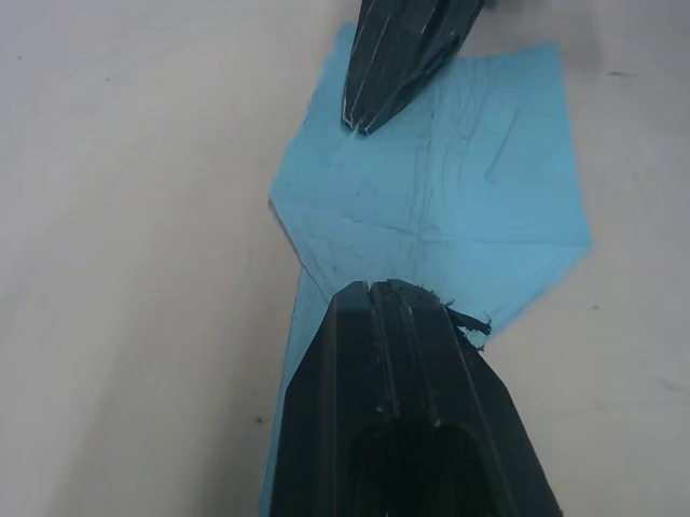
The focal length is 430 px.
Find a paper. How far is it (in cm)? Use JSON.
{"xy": [456, 201], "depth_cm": 11.4}
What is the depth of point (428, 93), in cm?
13.6
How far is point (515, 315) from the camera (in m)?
0.096
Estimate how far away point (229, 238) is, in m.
0.114
